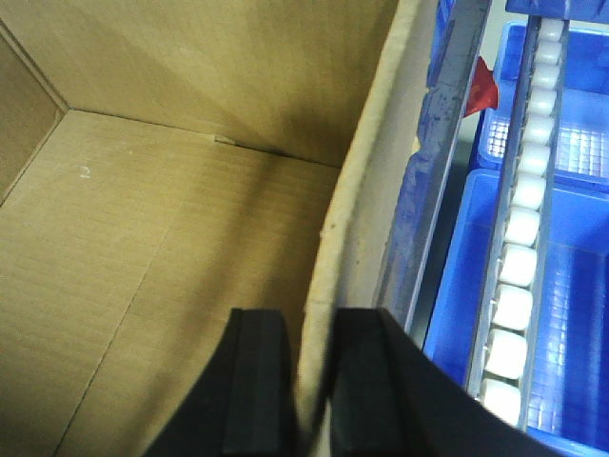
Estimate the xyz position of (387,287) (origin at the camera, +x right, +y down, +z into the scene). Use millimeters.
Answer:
(62, 54, 342)

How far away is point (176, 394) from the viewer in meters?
0.277

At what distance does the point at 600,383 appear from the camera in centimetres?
78.8

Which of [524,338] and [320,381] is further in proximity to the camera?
[524,338]

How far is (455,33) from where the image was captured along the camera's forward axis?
0.483 meters

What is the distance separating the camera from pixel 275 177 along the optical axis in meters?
0.348

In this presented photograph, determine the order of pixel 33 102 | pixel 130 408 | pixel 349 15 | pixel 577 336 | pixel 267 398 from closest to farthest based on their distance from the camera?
pixel 267 398, pixel 349 15, pixel 130 408, pixel 33 102, pixel 577 336

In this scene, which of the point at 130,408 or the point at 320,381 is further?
the point at 130,408

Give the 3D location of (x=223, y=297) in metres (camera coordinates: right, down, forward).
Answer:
(-0.051, 0.054, 0.303)

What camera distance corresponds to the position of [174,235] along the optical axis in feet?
1.086

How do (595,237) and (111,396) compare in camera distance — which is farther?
(595,237)

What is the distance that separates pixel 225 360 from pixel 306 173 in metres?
0.263

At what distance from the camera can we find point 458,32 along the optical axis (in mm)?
483

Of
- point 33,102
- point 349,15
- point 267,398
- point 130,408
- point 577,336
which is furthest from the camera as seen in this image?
point 577,336

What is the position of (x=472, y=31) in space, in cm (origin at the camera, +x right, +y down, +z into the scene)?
(17.3, -18.5, 48.5)

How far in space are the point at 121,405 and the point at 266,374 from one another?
23.3 centimetres

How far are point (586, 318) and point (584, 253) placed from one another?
12.1 cm

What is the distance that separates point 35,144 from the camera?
1.252 feet

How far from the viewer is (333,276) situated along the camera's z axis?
101 mm

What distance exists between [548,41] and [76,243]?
0.497 m

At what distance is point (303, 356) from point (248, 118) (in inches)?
9.99

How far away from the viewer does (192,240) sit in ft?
1.073

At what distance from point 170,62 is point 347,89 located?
0.118 metres
